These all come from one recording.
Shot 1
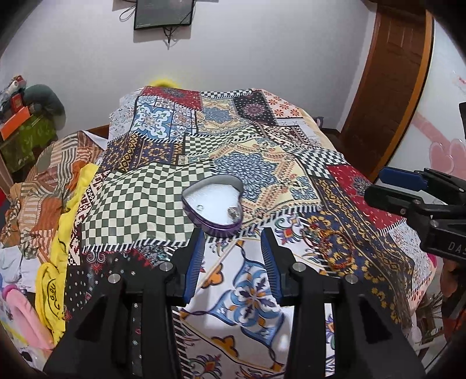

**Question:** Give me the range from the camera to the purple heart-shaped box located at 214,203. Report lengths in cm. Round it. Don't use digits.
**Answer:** Twenty-seven centimetres

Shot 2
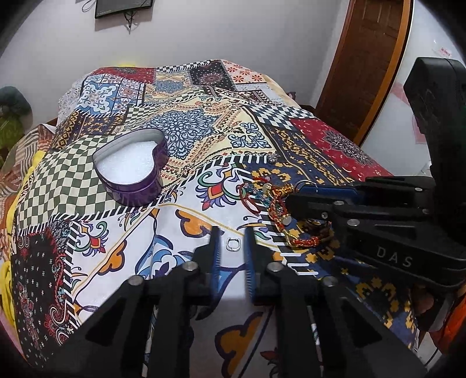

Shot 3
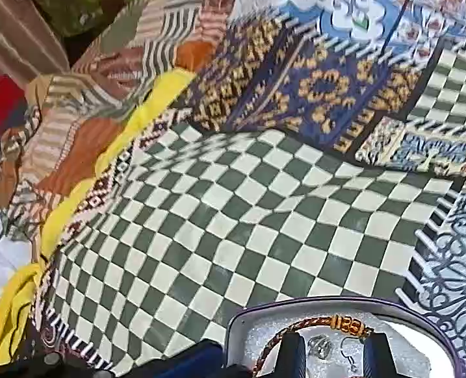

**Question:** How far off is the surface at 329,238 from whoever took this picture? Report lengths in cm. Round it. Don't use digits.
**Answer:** Twenty centimetres

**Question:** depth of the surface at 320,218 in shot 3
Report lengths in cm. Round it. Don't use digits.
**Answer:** Twenty-one centimetres

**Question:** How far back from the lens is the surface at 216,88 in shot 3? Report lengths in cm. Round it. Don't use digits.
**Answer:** Thirty-three centimetres

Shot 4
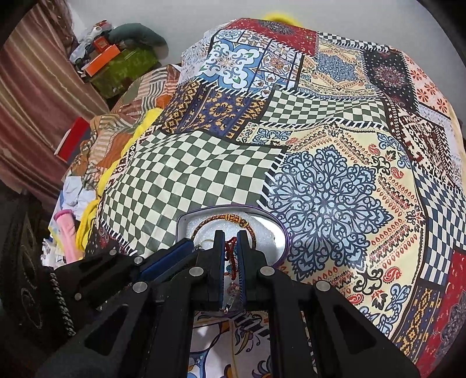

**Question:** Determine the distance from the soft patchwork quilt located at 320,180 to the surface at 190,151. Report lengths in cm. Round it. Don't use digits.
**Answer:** Sixteen centimetres

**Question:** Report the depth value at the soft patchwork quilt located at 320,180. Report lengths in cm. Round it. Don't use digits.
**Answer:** Sixteen centimetres

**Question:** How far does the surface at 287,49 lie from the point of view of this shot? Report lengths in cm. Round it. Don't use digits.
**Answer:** Thirty centimetres

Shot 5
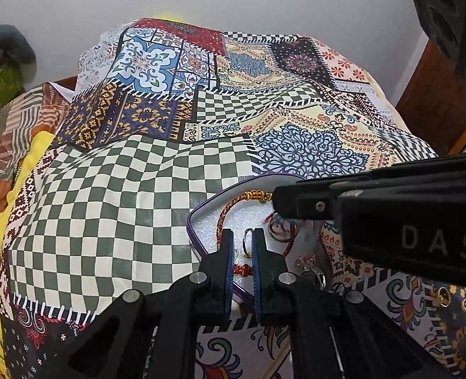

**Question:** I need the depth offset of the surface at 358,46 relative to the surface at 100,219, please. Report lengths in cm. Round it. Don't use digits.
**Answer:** One hundred one centimetres

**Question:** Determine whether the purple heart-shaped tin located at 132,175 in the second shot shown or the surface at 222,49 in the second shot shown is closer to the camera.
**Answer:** The purple heart-shaped tin located at 132,175 in the second shot shown

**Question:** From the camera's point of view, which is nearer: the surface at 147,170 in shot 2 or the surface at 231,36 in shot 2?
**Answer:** The surface at 147,170 in shot 2

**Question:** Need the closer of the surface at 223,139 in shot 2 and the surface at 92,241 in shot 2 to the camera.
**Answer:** The surface at 92,241 in shot 2

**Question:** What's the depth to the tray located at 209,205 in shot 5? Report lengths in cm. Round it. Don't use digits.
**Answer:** Fourteen centimetres

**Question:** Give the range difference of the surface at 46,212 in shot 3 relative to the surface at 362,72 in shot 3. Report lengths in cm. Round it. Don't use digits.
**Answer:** Twenty-seven centimetres

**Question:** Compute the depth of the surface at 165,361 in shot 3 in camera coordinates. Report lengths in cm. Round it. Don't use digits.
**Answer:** Fourteen centimetres

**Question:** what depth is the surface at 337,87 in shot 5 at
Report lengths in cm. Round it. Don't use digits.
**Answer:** Forty-six centimetres

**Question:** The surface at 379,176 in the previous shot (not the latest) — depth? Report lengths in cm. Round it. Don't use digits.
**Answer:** Fourteen centimetres

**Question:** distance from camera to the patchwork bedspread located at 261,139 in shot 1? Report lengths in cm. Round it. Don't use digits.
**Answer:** Forty-two centimetres

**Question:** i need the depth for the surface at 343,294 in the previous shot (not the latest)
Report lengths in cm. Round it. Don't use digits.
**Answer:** Ten centimetres

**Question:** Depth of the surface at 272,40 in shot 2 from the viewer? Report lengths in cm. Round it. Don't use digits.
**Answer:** One hundred sixteen centimetres

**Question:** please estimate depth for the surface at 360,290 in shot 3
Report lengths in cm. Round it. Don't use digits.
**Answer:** Eighteen centimetres

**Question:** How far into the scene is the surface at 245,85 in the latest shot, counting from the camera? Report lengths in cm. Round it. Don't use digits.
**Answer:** Thirty-nine centimetres

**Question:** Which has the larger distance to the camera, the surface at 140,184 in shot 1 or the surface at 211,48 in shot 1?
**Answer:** The surface at 211,48 in shot 1

